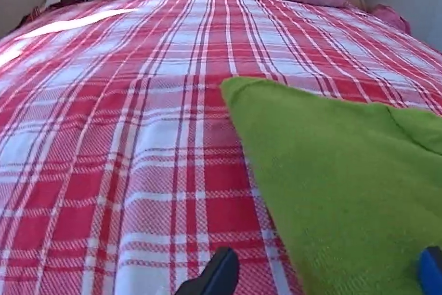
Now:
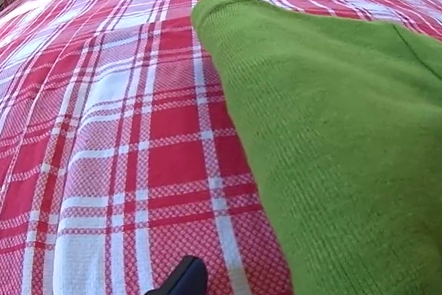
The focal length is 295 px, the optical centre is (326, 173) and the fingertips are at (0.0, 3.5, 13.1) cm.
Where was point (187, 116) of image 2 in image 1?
[237, 174]
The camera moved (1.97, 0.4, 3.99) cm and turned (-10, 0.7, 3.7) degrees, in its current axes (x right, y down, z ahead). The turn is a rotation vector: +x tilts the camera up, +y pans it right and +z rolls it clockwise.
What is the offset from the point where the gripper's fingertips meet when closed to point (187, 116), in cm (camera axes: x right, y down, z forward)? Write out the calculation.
Match in image 1: (237, 174)
Lens distortion: too large to triangulate
Depth ≈ 17.5 cm
Right of the camera ≈ -9.1 cm
Down from the camera ≈ -3.7 cm
Offset = (right, down, depth) − fingertips = (-9.1, -3.7, 17.5) − (0.0, 3.5, 13.1) = (-9.1, -7.2, 4.4) cm
Between the fingers? no
